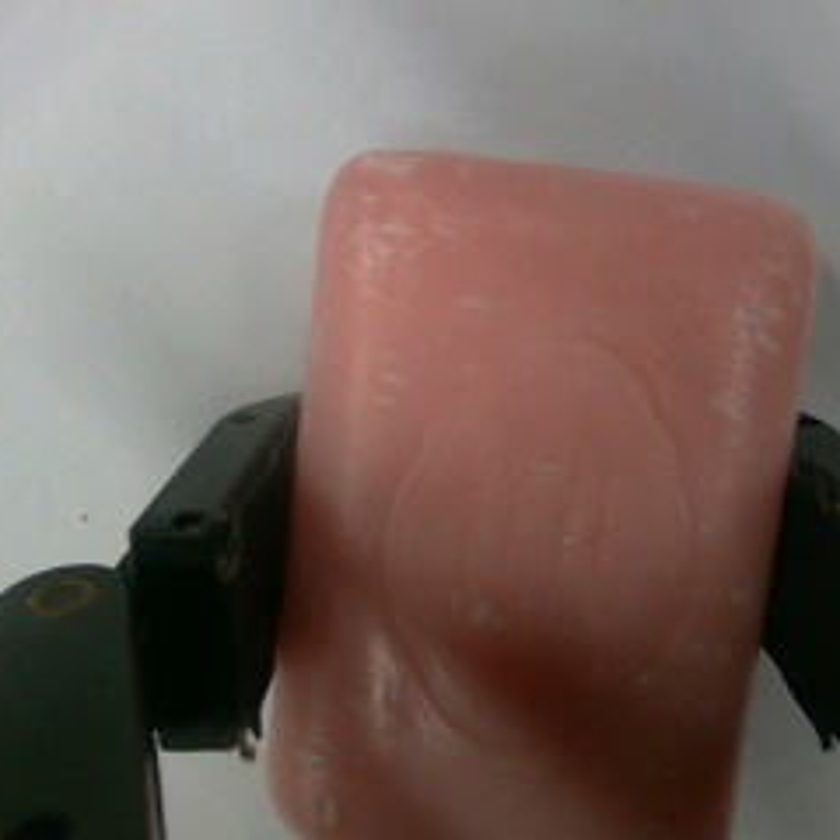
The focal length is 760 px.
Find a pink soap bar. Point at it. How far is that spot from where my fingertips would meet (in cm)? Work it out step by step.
Where the fingertips would meet: pixel (496, 463), depth ~ 11.2 cm
Pink soap bar: pixel (565, 306), depth ~ 6.7 cm
Forward = object depth - fingertip depth = 6.7 - 11.2 = -4.5 cm
Right of the fingertips ~ 0.3 cm
Down from the fingertips ~ -1.7 cm
Distance = sqrt(forward**2 + right**2 + down**2) = sqrt((-4.5)**2 + 0.3**2 + (-1.7)**2) = 4.8 cm
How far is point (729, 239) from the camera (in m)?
0.068
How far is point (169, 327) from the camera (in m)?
0.106
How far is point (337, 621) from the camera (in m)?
0.071
